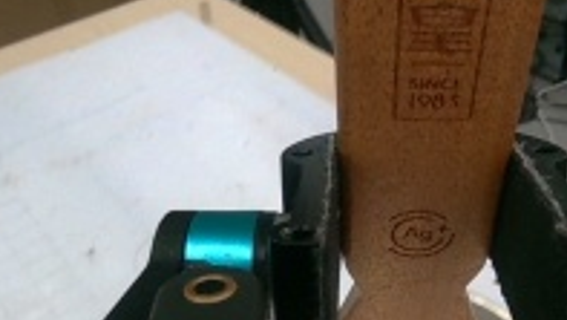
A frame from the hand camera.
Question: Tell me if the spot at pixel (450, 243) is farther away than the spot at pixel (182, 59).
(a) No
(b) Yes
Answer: a

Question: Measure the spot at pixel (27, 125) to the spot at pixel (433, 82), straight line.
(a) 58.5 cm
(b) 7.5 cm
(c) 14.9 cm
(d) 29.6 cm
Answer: a

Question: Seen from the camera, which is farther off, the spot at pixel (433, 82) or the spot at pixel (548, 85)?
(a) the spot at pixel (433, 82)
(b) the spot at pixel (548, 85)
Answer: b

